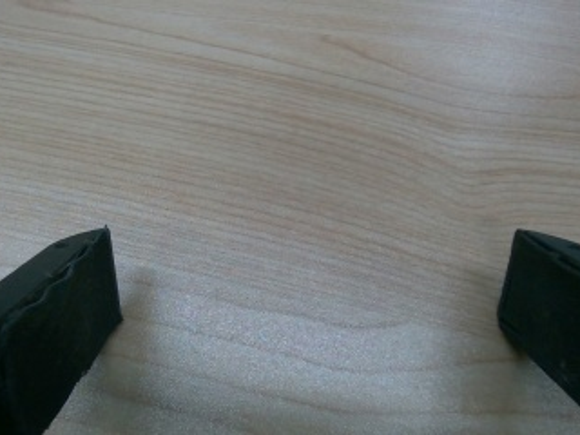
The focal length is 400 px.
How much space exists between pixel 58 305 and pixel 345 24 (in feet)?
0.43

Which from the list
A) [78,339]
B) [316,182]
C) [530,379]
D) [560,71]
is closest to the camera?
[78,339]

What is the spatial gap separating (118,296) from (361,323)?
5.9 cm

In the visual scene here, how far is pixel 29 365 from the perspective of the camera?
56 mm

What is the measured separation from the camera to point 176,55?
5.34 inches

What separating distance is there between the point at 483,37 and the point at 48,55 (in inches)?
6.13

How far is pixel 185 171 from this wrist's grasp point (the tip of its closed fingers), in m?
0.04

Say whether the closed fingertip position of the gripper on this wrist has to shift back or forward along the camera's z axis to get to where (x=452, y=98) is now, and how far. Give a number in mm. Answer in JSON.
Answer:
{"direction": "forward", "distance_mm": 18}

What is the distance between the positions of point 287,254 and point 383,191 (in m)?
0.03

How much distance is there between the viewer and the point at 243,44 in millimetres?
139

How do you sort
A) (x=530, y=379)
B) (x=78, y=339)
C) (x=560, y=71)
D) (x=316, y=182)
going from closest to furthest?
(x=78, y=339), (x=530, y=379), (x=316, y=182), (x=560, y=71)

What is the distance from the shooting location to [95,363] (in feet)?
0.29

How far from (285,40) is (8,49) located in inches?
3.89

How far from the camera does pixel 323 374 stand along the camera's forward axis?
0.09m

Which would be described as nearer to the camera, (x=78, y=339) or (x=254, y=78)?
(x=78, y=339)

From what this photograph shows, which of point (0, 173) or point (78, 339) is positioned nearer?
point (78, 339)

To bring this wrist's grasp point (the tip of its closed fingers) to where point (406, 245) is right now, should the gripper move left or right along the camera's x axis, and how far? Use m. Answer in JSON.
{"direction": "right", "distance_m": 0.027}

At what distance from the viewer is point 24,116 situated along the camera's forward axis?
0.398 ft

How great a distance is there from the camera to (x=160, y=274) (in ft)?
0.33

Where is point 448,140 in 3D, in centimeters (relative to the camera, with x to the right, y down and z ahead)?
(4.9, -2.4, 12.3)

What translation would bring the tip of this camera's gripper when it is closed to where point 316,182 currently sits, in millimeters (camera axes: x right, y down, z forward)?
(4, -17, 2)

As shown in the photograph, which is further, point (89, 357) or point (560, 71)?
point (560, 71)

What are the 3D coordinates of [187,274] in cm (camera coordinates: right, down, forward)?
(-2.6, 1.5, 10.0)

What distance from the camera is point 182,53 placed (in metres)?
0.14

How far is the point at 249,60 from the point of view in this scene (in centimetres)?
13.5

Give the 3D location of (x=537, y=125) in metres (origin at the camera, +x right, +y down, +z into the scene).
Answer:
(0.078, -0.029, 0.127)

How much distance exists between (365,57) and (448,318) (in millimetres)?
91
